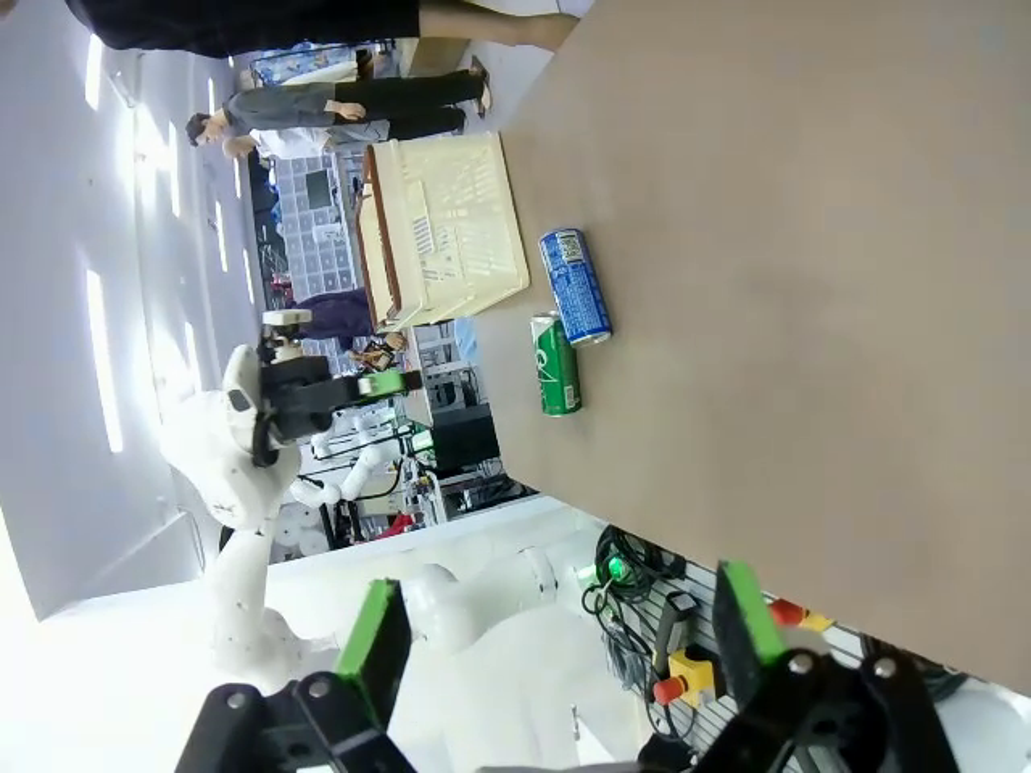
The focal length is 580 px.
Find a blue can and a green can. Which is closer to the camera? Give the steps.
Blue can: at (564, 248), depth ~ 63.2 cm
Green can: at (542, 322), depth ~ 72.4 cm
Compare the depths: 63.2 < 72.4
Closer: blue can
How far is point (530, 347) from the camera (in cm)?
90.4
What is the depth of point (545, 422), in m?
0.91
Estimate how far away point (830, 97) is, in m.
0.28
